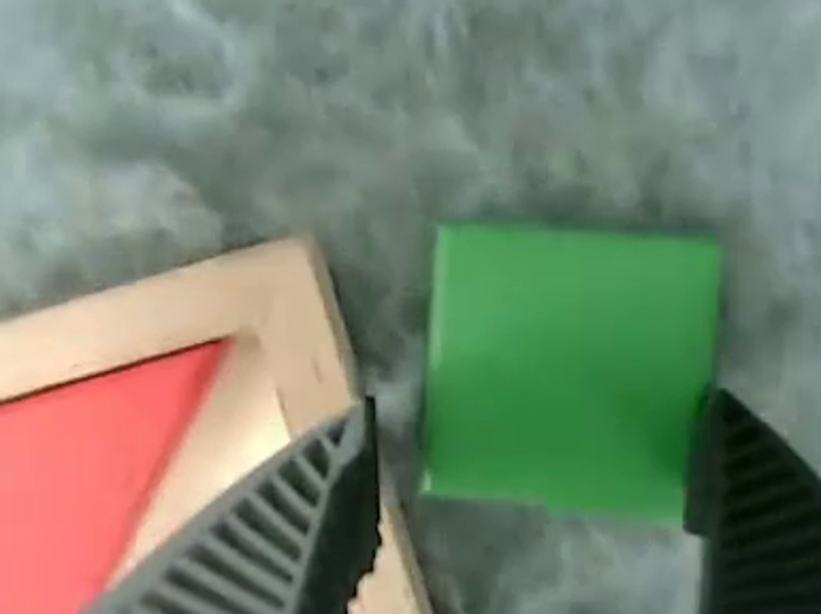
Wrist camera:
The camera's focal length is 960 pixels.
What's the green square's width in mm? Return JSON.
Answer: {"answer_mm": 35}
